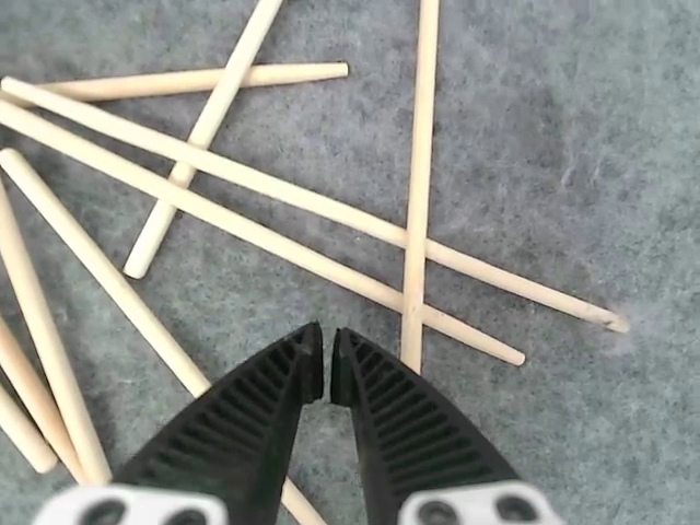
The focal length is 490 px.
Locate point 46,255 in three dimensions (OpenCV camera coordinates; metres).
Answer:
(-0.086, -0.002, 0.135)

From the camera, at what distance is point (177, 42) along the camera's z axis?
14.5 centimetres

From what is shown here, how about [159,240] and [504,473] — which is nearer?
[504,473]

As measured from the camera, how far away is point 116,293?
5.24 inches

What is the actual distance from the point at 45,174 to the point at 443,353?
12.6 centimetres

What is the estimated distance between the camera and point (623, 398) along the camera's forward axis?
16.6 centimetres

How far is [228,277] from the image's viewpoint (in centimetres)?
14.5

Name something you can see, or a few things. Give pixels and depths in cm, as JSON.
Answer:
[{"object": "chopsticks", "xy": [417, 186], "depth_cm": 15.2}]

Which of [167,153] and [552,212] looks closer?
[167,153]

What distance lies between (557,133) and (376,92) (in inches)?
2.44

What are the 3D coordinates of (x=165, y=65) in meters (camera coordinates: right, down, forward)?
(-0.057, -0.058, 0.144)

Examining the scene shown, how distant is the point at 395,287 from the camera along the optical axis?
154 millimetres

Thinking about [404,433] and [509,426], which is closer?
[404,433]

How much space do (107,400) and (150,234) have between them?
0.048 metres

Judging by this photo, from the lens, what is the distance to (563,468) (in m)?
0.161

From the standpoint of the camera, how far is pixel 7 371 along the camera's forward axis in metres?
0.130

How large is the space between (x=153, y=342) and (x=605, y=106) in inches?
6.37

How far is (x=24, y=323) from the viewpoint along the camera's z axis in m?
0.133
